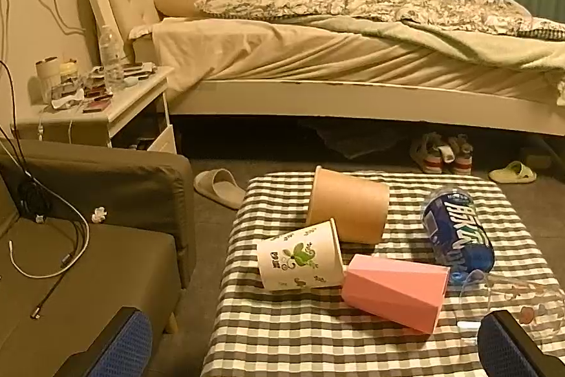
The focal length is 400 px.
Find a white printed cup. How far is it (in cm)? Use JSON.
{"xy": [297, 259], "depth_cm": 37.5}
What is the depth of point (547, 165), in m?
1.678
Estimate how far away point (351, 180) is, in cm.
44.8
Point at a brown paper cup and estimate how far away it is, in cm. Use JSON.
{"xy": [355, 201], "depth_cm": 43.2}
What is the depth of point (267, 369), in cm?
32.8
